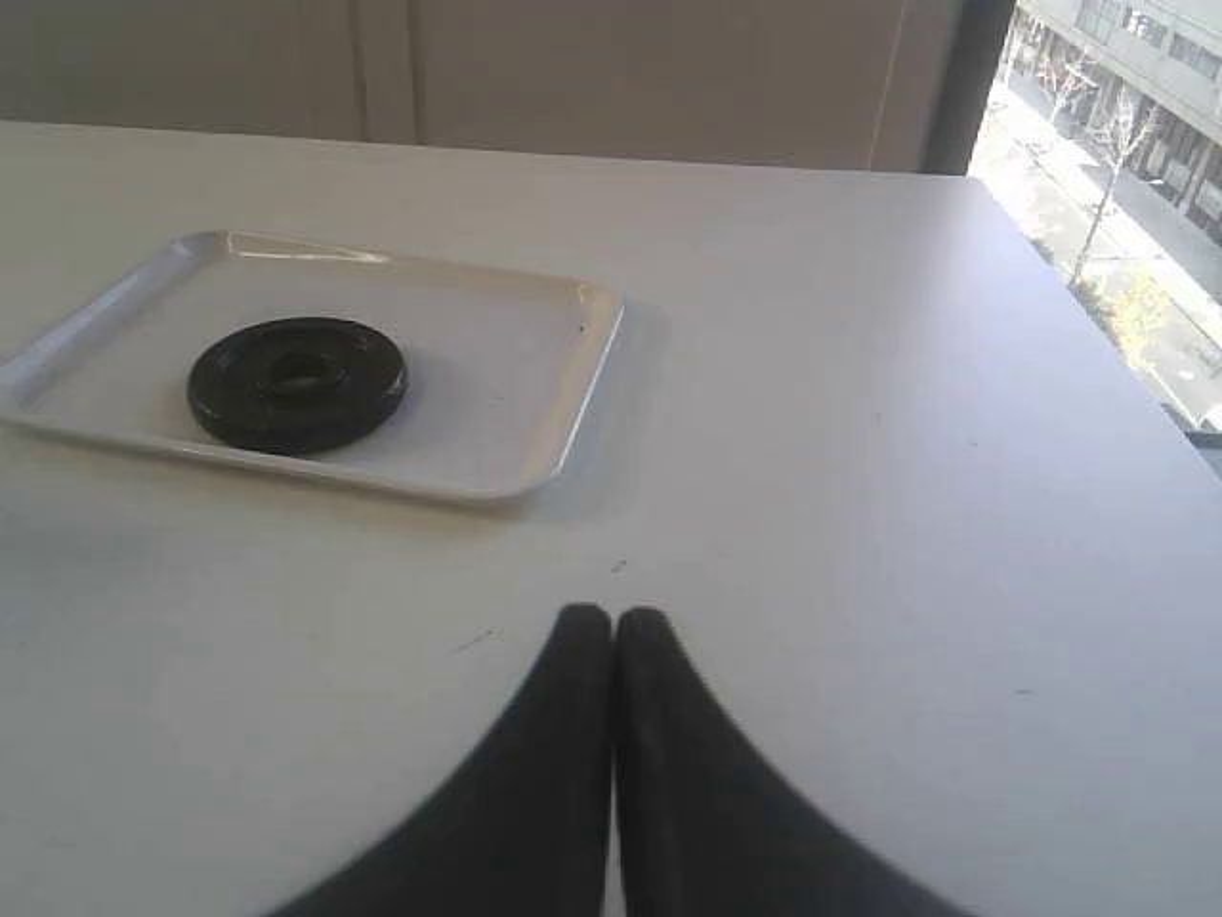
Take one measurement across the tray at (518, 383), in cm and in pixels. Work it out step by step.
True size ≈ 25.4 cm
Opposite edges: (54, 326), (587, 402)
Size in the image = √((587 - 54)² + (402 - 326)²) = 538 px
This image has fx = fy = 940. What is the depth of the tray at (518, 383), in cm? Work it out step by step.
Depth = focal length × true size / size in the image = 940 × 25.4 / 538 = 44.4 cm
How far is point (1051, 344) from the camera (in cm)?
49.0
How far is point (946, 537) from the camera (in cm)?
36.5
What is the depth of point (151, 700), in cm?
28.6
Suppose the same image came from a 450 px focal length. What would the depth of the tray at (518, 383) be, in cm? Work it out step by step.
Depth = focal length × true size / size in the image = 450 × 25.4 / 538 = 21.2 cm
